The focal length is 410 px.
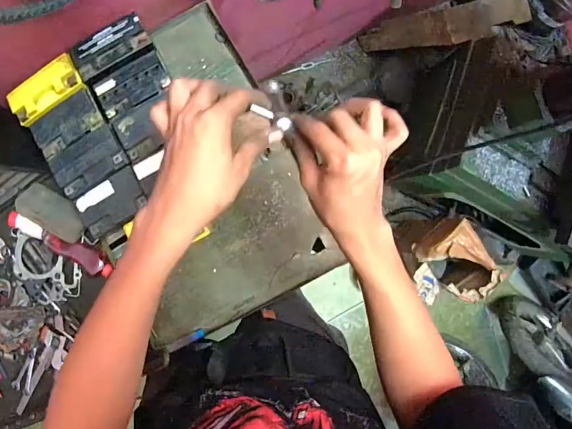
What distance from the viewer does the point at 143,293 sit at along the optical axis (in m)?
0.314

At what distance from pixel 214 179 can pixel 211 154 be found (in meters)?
0.021

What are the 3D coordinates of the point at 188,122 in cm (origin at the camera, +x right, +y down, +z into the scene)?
(-7.9, -7.6, 32.2)

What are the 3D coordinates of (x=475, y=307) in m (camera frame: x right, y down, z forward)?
(0.750, 0.363, 1.449)

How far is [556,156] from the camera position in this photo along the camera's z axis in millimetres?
808

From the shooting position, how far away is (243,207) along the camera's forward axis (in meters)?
0.652

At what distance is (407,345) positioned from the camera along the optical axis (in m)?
0.383

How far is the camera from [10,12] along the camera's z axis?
284 mm

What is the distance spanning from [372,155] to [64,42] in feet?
1.646

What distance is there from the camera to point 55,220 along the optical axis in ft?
1.903

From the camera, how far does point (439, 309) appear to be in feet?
4.900

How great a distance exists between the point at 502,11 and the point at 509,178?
535 millimetres

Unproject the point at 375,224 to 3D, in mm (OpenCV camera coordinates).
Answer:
(88, 10, 395)

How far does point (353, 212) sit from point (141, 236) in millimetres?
188

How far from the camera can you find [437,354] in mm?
393

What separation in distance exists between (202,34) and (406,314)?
20.94 inches

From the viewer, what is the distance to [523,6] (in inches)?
39.15
